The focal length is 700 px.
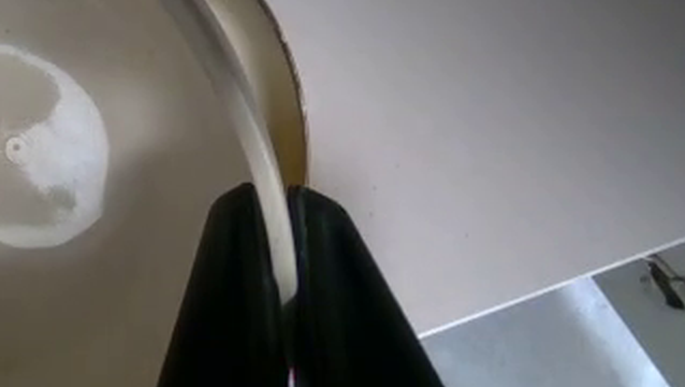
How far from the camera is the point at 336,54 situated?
0.202m

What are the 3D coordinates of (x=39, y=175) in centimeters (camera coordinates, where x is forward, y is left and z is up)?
(16.5, 7.5, 0.5)

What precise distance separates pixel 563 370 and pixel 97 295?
486mm

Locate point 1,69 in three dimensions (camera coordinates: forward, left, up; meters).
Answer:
(0.158, 0.082, 0.030)

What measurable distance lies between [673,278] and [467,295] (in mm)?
227

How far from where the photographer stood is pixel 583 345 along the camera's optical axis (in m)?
0.577

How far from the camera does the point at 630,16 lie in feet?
0.644

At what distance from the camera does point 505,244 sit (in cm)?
19.2

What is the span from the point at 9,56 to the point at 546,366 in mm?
510

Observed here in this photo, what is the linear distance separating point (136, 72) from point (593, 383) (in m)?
0.515

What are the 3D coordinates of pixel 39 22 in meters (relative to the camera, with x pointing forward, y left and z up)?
(0.152, 0.069, 0.039)

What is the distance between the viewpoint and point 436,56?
0.200 m

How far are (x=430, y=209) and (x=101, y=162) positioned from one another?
0.088m

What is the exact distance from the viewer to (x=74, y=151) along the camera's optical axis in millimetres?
163

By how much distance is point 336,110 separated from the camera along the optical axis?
7.91 inches

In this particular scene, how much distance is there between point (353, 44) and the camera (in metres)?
0.202

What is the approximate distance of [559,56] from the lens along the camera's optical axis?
197mm

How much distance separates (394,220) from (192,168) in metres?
0.066
